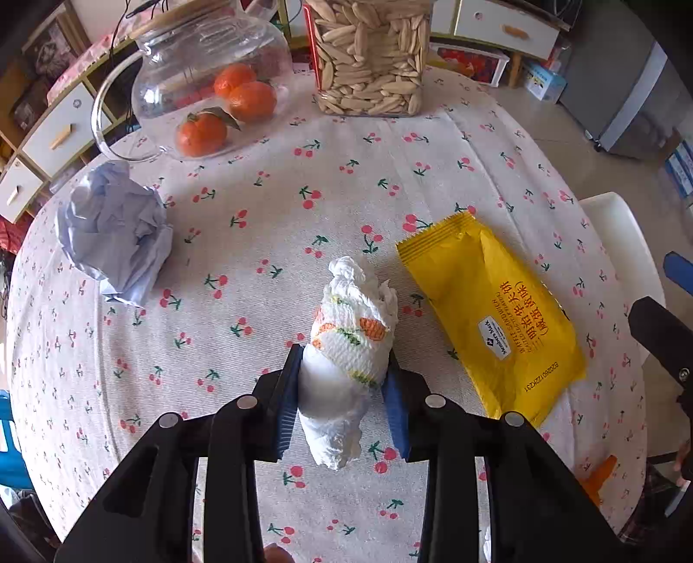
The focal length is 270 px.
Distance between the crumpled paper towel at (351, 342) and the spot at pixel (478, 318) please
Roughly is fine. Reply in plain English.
The distance of the crumpled paper towel at (351, 342) from the spot at pixel (478, 318) is about 0.07 m.
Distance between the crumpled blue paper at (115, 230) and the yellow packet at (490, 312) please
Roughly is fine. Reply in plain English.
The distance of the crumpled blue paper at (115, 230) from the yellow packet at (490, 312) is about 0.21 m.
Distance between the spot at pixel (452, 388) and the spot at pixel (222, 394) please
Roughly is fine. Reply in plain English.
The distance of the spot at pixel (452, 388) from the spot at pixel (222, 394) is about 0.12 m.
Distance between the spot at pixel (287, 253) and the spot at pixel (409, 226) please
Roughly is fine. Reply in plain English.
The distance of the spot at pixel (287, 253) from the spot at pixel (409, 226) is about 0.07 m.
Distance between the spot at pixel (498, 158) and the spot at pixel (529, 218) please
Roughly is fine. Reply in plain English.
The distance of the spot at pixel (498, 158) from the spot at pixel (529, 218) is about 0.06 m.
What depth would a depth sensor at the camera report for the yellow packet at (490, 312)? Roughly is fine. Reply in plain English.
The depth of the yellow packet at (490, 312) is 0.12 m.
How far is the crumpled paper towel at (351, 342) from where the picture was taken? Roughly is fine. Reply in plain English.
The crumpled paper towel at (351, 342) is at a depth of 0.10 m.
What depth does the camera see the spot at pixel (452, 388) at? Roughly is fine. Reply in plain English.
Along the camera's viewing axis, the spot at pixel (452, 388) is 0.12 m out.
